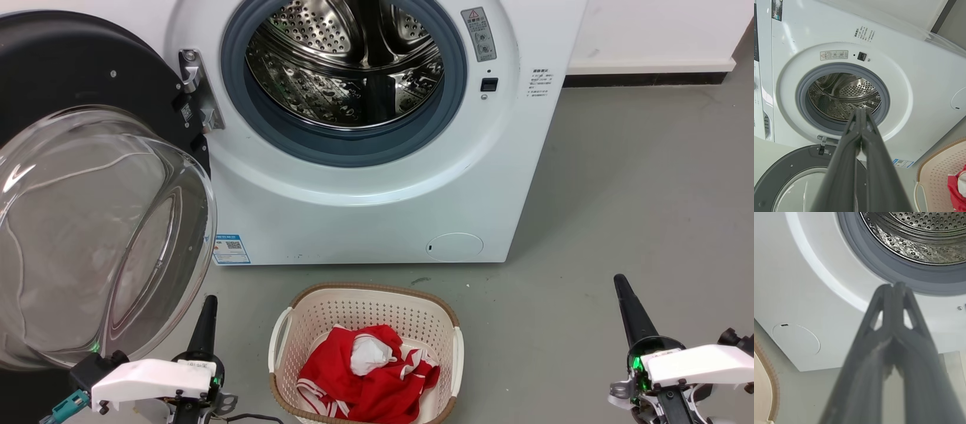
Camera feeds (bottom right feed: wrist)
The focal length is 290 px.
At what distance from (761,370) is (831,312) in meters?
0.163

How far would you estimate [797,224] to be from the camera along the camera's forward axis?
0.496 metres

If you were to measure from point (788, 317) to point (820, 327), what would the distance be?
0.071m

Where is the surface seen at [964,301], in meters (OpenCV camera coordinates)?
(0.196, -0.029, 0.537)

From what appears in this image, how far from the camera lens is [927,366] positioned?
2.90 inches

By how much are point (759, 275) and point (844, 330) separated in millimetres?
201

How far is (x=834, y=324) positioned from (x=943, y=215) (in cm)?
45.3

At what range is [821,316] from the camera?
626 mm

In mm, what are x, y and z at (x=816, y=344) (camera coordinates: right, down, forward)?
(-97, 59, 697)

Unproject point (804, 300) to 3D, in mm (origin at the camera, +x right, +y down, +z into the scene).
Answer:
(-111, -37, 605)

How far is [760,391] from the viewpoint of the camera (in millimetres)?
544

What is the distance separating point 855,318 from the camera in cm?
60.6

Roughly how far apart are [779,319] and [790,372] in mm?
198

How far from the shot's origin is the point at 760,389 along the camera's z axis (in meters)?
0.545

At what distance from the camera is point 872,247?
0.517 metres

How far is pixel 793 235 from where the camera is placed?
0.501 metres

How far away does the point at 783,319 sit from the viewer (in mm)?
660
